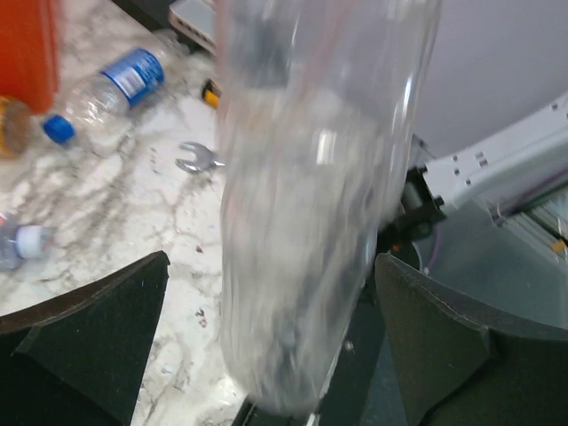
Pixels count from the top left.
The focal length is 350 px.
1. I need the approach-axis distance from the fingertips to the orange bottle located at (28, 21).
Something like 27 centimeters.
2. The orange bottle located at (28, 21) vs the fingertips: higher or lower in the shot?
In the shot, the orange bottle located at (28, 21) appears higher than the fingertips.
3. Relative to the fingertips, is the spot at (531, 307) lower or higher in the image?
In the image, the spot at (531, 307) appears lower than the fingertips.
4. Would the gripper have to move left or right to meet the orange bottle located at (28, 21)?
Confirmed: left.
